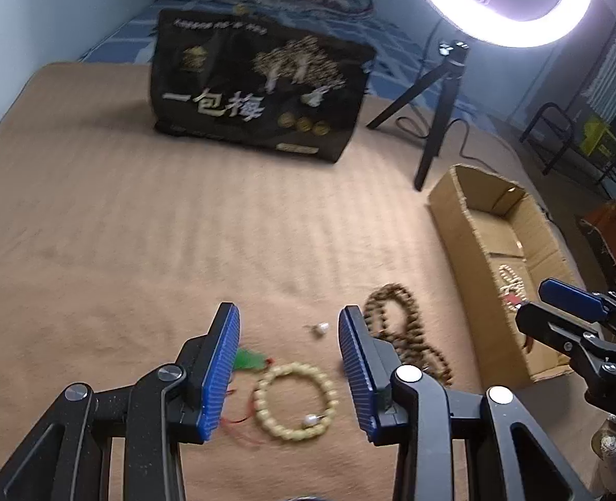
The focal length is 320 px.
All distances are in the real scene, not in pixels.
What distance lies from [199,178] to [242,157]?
6.0cm

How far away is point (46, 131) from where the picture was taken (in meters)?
0.28

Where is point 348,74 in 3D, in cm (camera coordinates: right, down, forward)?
(4.6, -18.6, 29.9)

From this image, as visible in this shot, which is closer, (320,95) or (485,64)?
(320,95)

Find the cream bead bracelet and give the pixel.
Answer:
(295, 401)

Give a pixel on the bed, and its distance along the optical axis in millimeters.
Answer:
[80, 242], 225 millimeters

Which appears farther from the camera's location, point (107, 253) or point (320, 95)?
point (320, 95)

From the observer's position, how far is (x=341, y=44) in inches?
10.75

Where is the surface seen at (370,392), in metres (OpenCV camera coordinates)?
(0.017, 0.037, 0.076)

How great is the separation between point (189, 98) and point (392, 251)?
0.27 meters

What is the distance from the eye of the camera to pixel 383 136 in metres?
0.46

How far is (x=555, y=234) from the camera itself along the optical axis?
0.47m

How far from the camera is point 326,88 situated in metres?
0.31

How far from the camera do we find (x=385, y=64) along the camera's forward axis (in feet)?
2.40

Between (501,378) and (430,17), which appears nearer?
(501,378)

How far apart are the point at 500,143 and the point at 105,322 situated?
2.644 ft

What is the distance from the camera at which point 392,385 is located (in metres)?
0.08

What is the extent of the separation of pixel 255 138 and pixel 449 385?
32.4 cm

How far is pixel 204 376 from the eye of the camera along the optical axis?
0.07m
